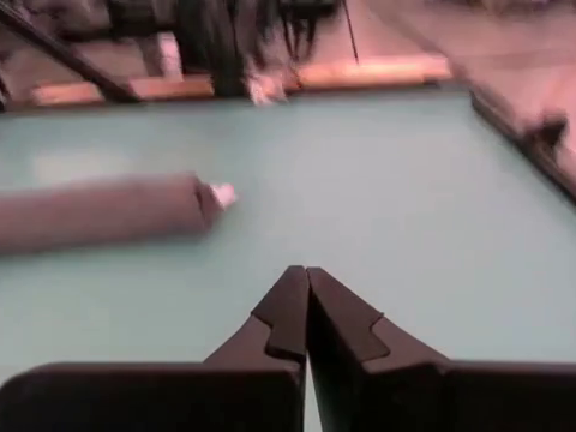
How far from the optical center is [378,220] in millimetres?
474

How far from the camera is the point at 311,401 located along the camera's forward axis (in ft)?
0.98

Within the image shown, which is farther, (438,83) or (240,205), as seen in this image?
(438,83)

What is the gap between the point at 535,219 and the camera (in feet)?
1.57

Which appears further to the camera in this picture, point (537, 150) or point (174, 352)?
point (537, 150)

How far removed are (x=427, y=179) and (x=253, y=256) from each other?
0.28 meters

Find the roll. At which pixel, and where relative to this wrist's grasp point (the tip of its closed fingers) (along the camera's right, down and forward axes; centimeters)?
(76, 213), offset (-23.7, -2.2, 30.3)

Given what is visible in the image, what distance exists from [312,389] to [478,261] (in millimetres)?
232

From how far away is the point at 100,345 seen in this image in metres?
0.33

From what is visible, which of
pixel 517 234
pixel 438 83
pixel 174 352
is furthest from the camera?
pixel 438 83

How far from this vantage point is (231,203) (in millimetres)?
498

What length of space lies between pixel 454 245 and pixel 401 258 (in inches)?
2.59

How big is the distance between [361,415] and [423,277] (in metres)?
0.36

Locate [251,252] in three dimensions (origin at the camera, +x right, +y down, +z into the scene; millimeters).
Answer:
(-41, 40, 426)

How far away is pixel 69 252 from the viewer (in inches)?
16.54

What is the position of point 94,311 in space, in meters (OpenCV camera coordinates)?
(-0.185, 0.091, 0.357)

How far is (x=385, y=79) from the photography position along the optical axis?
802mm

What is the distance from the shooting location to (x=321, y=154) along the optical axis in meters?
0.60
